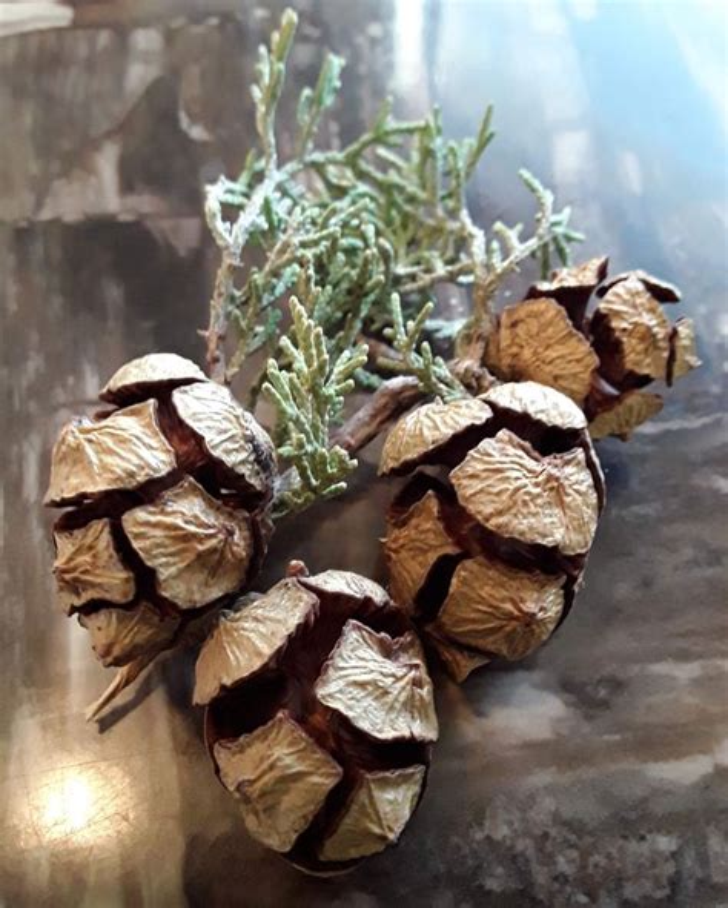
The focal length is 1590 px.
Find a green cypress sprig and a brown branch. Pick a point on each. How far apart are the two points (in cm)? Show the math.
Green cypress sprig: at (352, 263), depth ≈ 19.9 cm
Brown branch: at (367, 421), depth ≈ 18.7 cm
Gap across the image ≈ 2.0 cm
Depth gap = 19.9 - 18.7 = 1.2 cm
Total distance = sqrt(gap across the image^2 + depth gap^2) = sqrt(2.0^2 + 1.2^2) = 2.3 cm
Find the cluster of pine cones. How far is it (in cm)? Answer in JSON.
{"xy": [341, 629], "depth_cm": 16.1}
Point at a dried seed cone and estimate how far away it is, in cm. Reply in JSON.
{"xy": [157, 507], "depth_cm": 15.9}
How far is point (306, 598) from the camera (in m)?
0.160
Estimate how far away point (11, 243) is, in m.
0.215
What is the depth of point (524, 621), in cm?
16.5
